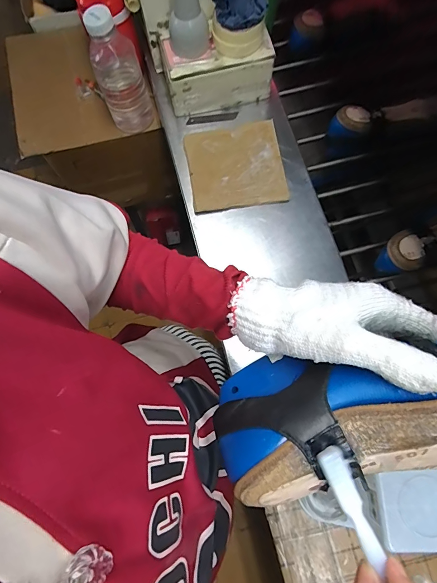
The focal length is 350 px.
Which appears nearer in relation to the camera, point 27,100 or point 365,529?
point 365,529

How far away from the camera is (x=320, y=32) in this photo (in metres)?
0.77

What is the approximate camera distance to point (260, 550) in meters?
1.18

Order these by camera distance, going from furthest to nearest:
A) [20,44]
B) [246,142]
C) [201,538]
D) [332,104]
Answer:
1. [20,44]
2. [332,104]
3. [246,142]
4. [201,538]

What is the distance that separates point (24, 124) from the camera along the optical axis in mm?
809

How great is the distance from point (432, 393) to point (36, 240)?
9.74 inches

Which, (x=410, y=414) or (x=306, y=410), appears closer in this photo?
(x=410, y=414)

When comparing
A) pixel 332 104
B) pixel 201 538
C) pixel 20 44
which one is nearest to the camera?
pixel 201 538

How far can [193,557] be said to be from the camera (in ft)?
0.80

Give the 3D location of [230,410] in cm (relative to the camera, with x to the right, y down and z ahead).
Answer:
(0.9, 8.9, 25.9)

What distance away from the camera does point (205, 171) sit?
2.195ft

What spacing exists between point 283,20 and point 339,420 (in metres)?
0.95

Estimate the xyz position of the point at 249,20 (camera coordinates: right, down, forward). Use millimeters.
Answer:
(51, -447, 604)

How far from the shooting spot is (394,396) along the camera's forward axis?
8.70 inches

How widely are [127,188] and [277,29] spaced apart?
0.54 m

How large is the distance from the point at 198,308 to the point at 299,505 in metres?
0.39

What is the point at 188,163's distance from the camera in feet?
2.22

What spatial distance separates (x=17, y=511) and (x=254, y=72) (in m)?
0.74

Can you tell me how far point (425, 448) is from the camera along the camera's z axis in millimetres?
216

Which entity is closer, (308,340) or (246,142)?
(308,340)

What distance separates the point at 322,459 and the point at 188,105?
27.19 inches

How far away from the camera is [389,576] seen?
194mm

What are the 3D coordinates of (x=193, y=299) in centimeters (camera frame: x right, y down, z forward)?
(-2.1, 0.7, 28.7)
